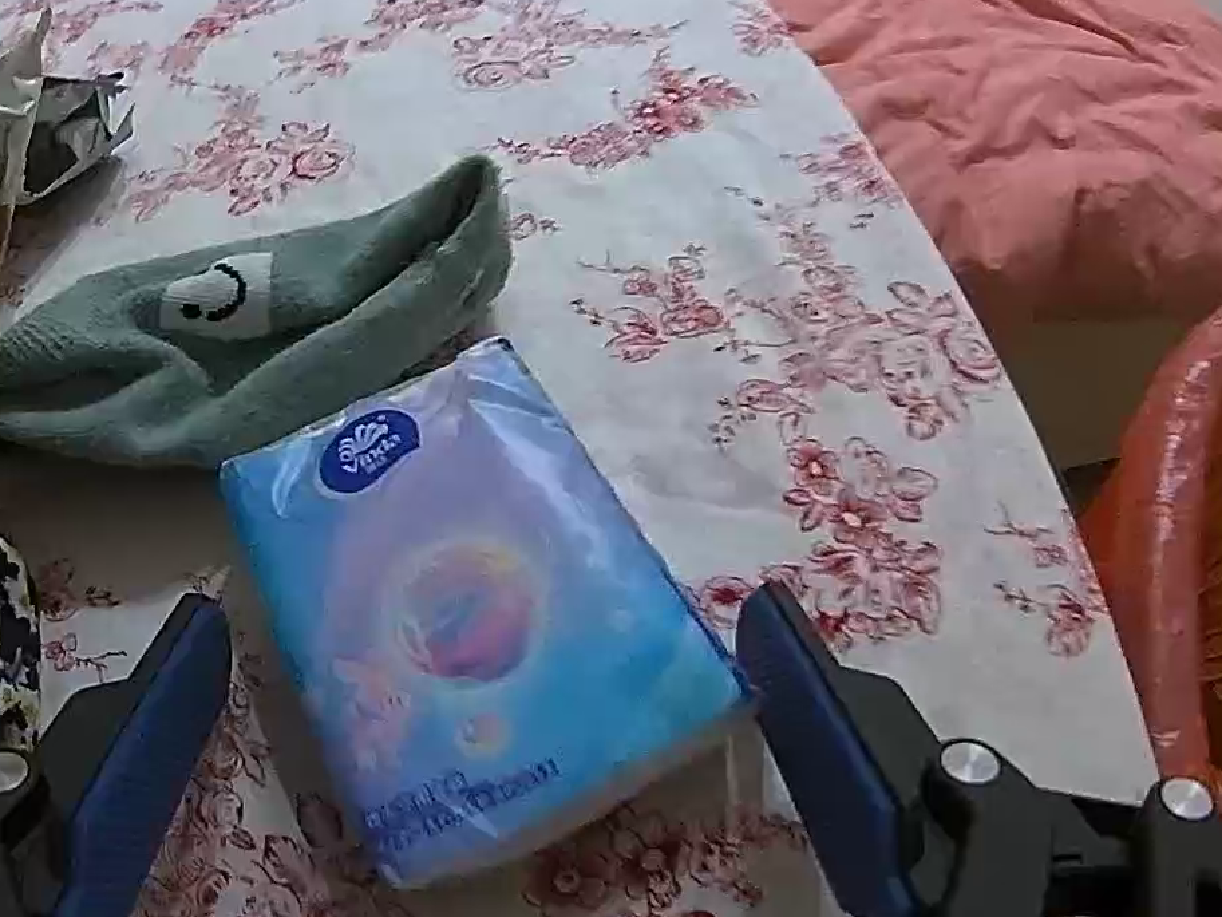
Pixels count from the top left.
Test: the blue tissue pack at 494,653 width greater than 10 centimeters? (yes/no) No
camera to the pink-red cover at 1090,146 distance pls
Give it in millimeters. About 573 millimeters
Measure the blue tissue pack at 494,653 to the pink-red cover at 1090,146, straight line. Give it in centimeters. About 75.4 centimeters
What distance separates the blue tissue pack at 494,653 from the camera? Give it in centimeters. About 10.4 centimeters
